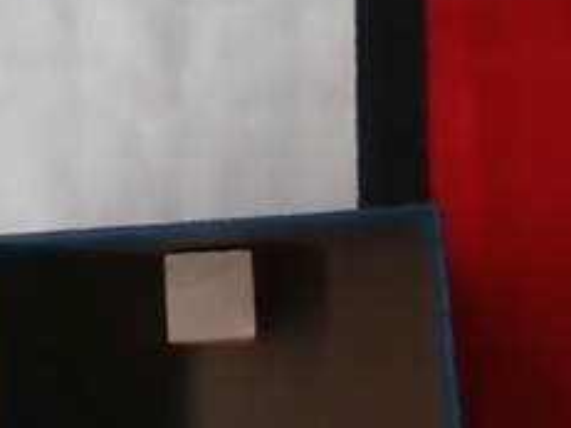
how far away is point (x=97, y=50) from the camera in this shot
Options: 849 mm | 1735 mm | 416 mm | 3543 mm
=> 416 mm
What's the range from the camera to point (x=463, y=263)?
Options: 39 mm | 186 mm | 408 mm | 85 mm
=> 408 mm
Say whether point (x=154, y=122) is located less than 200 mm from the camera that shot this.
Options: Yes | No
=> No
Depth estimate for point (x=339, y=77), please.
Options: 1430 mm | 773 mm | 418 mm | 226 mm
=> 418 mm
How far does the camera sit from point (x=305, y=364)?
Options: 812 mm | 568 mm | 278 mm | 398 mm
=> 398 mm
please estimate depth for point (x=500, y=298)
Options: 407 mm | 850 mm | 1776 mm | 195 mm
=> 407 mm
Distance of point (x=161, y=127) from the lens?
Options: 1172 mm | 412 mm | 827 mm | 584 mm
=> 412 mm
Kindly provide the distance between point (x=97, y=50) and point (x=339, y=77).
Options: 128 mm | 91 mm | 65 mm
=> 91 mm
